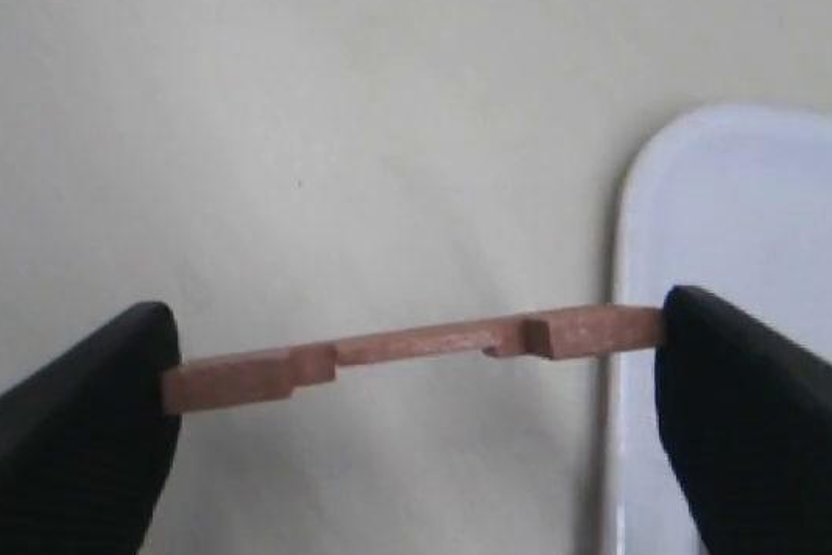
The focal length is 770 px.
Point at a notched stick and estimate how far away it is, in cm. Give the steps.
Location: (413, 345)
Edge pixels: (162, 390), (659, 320)
Span in pixels = sqrt((659 - 162)**2 + (390 - 320)**2) = 502 px
Real span ~ 7.2 cm
Depth = focal length * real span / span in pixels = 770 * 7.2 / 502 = 11.0 cm
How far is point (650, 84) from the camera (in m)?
0.21
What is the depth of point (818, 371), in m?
0.09
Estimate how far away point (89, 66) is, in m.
0.18
